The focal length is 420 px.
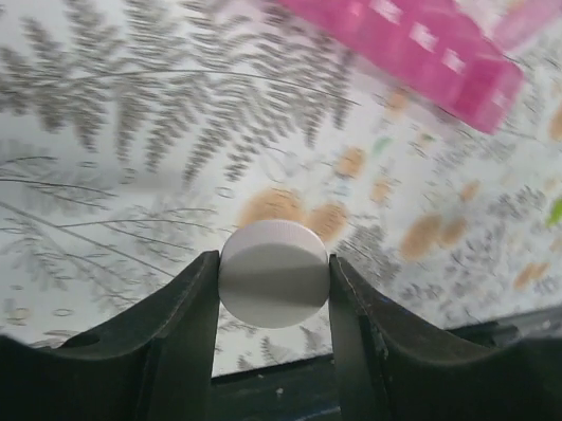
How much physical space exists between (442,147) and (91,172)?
21.5 cm

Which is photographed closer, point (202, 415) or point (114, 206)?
point (202, 415)

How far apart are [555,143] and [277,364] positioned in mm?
302

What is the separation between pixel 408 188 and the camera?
276 mm

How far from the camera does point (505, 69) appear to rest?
9.19 inches

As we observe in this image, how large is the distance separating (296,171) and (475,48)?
11.1cm

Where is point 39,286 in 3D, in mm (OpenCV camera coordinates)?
(-100, 31, 169)

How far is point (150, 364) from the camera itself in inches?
2.73

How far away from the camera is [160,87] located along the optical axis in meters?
0.158

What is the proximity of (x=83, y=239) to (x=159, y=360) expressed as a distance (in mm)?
115

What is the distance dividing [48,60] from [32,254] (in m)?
0.075

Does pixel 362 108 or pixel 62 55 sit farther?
pixel 362 108

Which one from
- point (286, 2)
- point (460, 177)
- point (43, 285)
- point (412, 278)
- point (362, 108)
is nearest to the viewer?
point (286, 2)

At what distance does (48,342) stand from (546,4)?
34.0 cm

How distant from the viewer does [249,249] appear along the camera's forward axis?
0.131m

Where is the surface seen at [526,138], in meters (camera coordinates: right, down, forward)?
(0.195, -0.058, 0.328)

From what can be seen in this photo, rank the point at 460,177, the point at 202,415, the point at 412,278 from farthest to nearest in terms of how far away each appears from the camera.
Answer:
the point at 412,278
the point at 460,177
the point at 202,415

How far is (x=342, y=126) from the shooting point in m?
0.217

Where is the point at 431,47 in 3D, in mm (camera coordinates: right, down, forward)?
(69, -76, 192)

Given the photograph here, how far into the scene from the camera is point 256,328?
0.858ft

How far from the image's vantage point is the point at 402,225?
11.59 inches

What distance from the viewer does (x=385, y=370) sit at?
0.069 m

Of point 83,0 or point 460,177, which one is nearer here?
point 83,0
